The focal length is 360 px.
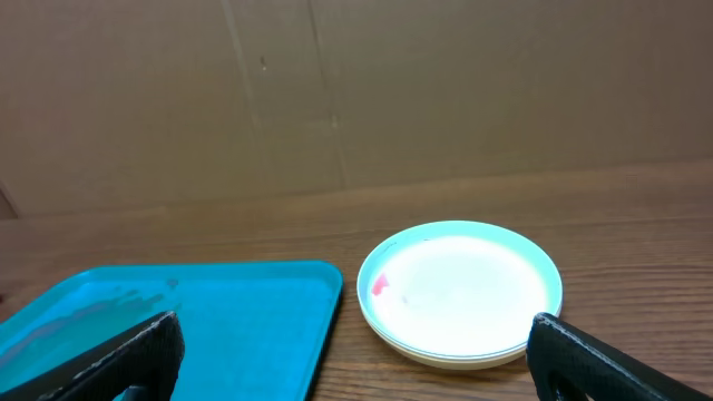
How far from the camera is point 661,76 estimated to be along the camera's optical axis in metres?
0.479

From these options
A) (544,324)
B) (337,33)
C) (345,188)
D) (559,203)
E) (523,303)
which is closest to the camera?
(544,324)

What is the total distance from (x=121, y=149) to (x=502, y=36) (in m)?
0.723

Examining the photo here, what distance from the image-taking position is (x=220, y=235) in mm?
575

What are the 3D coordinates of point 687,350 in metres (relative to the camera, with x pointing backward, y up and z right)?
(-0.263, -0.111, 0.245)

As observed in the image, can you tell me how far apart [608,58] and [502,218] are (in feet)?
0.868

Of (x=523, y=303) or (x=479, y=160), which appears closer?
(x=523, y=303)

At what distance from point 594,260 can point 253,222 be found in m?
0.474

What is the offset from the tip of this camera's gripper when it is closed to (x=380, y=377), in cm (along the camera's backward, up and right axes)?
(-19.5, -10.9, 2.2)

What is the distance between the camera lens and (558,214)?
45.2 cm

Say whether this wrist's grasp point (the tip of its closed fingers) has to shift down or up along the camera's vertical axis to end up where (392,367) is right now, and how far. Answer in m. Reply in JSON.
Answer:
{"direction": "down", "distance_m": 0.104}

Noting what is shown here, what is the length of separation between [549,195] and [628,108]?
17.0cm

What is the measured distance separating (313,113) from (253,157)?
0.149 meters

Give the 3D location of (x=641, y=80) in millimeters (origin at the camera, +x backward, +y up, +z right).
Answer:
(-486, 161, 391)

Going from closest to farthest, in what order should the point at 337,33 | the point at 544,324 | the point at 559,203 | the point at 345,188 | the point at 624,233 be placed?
the point at 544,324
the point at 624,233
the point at 559,203
the point at 337,33
the point at 345,188

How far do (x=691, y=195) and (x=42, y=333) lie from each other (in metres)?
0.790

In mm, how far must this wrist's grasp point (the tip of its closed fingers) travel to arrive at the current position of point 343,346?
251

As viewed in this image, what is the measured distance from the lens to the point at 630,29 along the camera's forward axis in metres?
0.464

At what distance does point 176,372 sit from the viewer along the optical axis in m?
0.094

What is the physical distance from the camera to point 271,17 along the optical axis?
0.556 meters

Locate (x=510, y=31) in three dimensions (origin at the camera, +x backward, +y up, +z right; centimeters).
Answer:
(-49.5, 23.1, 21.7)

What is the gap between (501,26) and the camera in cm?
49.4

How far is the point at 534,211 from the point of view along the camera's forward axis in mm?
468

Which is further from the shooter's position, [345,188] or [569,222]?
[345,188]

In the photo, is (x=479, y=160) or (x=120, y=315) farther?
(x=479, y=160)

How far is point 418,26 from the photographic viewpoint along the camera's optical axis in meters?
0.517

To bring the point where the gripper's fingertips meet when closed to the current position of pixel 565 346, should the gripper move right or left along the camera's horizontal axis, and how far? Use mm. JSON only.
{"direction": "right", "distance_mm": 47}
